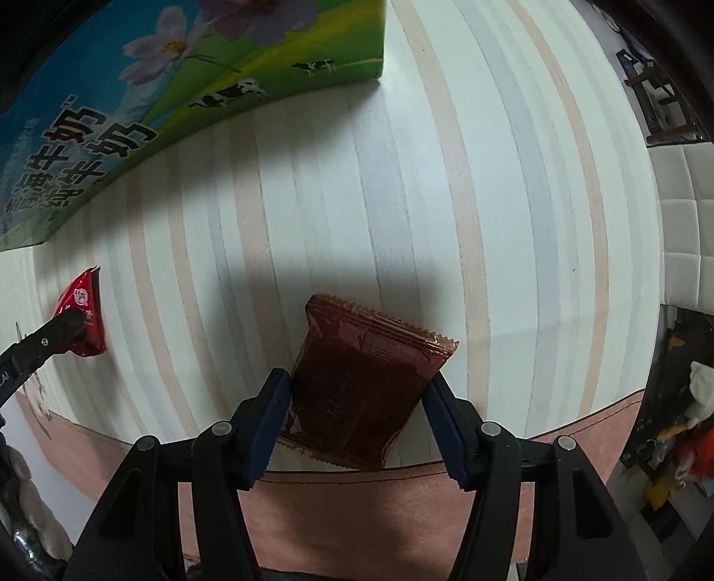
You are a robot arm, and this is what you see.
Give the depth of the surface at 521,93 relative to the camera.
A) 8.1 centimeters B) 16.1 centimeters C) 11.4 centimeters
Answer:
A
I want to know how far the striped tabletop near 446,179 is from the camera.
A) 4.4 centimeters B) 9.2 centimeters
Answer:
B
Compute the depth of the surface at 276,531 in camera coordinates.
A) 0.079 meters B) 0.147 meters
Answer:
B
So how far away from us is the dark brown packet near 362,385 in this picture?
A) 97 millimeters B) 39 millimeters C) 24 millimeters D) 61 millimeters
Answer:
A
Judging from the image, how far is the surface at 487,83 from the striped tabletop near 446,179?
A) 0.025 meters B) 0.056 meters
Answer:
B
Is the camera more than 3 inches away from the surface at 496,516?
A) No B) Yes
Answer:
A
